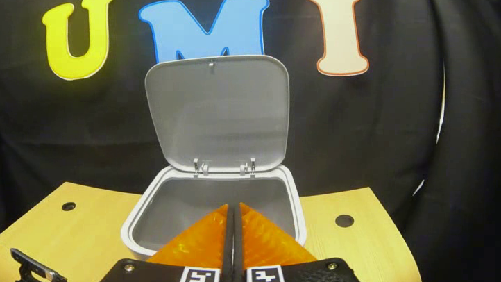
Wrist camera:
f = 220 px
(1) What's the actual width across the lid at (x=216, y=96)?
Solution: About 19.3 centimetres, judging by the image.
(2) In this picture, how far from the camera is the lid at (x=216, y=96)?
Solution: Somewhere near 28.6 centimetres.
